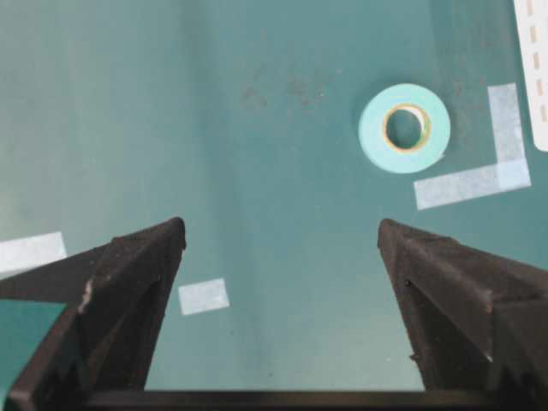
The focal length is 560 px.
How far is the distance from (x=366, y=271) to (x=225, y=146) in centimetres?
11.5

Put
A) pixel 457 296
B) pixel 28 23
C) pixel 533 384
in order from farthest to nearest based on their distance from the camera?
1. pixel 28 23
2. pixel 457 296
3. pixel 533 384

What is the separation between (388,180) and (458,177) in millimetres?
44

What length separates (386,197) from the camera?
342 millimetres

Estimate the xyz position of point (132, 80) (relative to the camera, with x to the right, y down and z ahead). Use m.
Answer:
(-0.083, -0.080, 0.334)

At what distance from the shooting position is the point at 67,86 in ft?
1.092

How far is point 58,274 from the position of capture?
0.105 metres

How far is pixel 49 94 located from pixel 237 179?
123mm

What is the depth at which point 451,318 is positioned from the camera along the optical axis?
0.373 feet

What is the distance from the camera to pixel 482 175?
13.54 inches

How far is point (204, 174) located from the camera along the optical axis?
338mm

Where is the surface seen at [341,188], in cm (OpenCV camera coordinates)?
(4.3, -1.5, 34.1)

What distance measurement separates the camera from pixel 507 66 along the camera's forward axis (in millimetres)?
342

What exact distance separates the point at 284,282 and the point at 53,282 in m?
0.249

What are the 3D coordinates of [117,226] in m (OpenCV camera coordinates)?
(-0.093, 0.008, 0.337)

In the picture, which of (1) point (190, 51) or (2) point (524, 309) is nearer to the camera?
(2) point (524, 309)

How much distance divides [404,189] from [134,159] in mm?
166

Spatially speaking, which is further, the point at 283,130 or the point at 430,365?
the point at 283,130

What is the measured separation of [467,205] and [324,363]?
0.132m

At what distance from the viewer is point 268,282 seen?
1.122 ft

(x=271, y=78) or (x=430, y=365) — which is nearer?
(x=430, y=365)

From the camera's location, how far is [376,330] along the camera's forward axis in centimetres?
34.5

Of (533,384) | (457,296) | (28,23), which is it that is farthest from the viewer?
(28,23)
